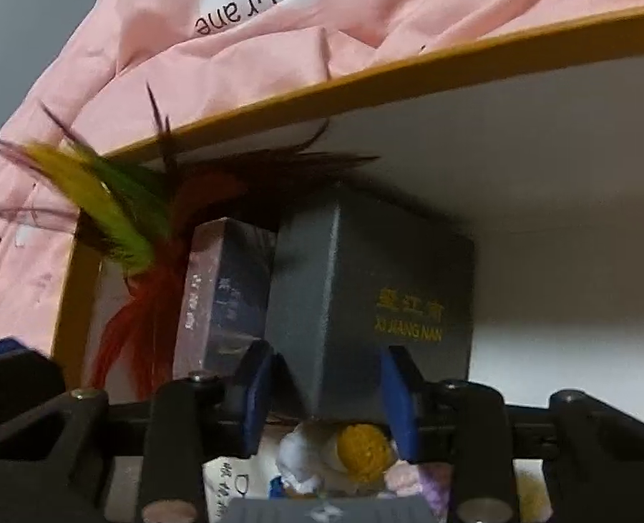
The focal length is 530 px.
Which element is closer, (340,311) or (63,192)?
(340,311)

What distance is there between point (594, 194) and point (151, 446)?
144 millimetres

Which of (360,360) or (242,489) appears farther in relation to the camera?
(242,489)

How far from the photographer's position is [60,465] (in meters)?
0.064

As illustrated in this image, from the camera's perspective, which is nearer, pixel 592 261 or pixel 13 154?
pixel 592 261

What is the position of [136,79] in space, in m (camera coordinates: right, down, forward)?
(-0.151, -0.145, 0.398)

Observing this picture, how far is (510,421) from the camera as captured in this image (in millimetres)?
85

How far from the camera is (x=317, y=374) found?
0.146 metres

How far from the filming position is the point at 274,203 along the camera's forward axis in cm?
18.0

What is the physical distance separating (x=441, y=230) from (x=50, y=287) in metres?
0.237

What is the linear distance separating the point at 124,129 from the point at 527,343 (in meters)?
0.303

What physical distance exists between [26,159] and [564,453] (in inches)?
8.51

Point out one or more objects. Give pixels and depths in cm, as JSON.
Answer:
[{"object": "mauve carton", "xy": [224, 301], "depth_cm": 16.6}, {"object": "orange-rimmed cardboard box", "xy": [481, 51], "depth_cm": 9.6}]

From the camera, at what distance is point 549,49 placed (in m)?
0.090

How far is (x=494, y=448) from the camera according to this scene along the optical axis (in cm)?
7.4

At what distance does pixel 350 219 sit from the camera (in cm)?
15.9

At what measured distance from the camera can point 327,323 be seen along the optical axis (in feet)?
0.489

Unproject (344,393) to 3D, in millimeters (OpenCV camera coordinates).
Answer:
(6, 37, 149)
